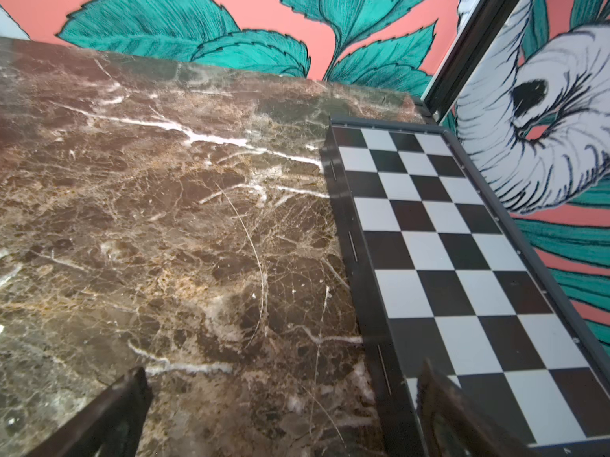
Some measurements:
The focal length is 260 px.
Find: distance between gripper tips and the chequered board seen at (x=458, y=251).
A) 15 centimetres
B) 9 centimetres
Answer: A)
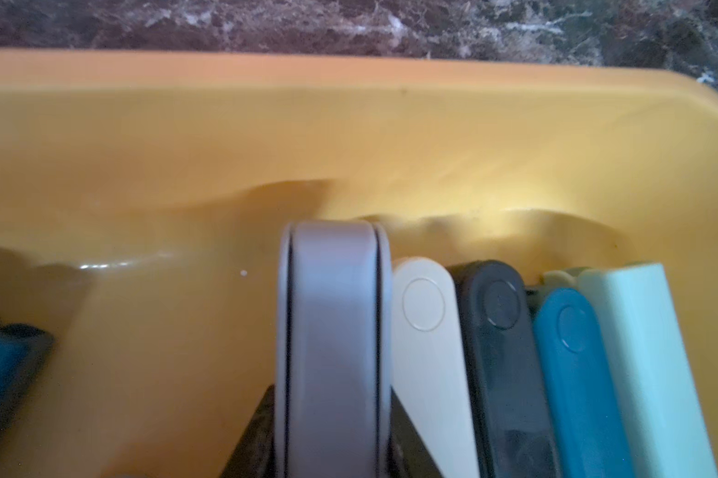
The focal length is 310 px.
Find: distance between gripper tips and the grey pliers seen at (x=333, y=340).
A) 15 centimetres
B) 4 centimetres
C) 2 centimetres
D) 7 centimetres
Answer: B)
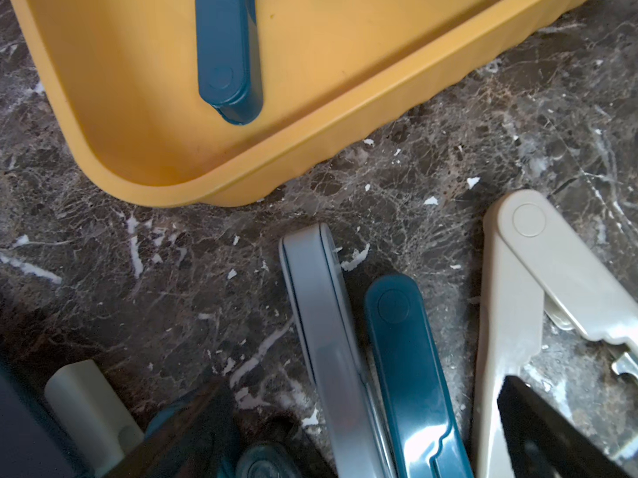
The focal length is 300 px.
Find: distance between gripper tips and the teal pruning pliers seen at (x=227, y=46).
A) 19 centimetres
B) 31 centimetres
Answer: A)
